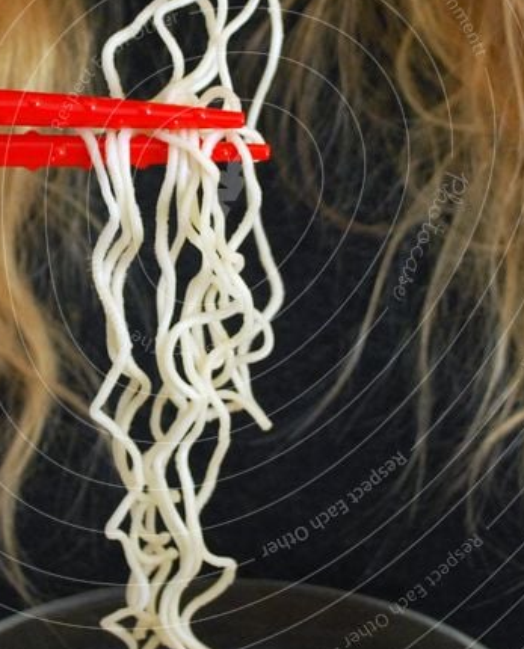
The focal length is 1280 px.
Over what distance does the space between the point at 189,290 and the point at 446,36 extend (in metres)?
0.17

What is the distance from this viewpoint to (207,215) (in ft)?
1.54

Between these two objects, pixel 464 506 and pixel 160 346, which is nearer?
pixel 160 346

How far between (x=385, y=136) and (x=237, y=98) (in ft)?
0.29

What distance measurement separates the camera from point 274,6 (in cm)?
47

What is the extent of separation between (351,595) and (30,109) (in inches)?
10.4

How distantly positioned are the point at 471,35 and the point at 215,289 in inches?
6.4

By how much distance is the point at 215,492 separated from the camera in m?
0.59

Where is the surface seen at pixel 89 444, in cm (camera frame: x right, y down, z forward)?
(-8, 6, 60)

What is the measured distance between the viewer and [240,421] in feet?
1.91

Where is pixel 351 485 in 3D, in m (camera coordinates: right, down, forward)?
(0.04, 0.07, 0.60)

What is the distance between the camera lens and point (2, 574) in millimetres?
594

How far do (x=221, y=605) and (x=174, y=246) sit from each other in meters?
0.17

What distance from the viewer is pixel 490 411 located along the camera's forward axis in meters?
0.60

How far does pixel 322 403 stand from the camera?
59 centimetres

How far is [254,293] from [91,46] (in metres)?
0.13

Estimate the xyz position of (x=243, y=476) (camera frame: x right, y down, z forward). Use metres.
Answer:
(-0.01, 0.07, 0.59)

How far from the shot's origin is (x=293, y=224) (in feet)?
1.83

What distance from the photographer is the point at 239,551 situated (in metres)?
0.59
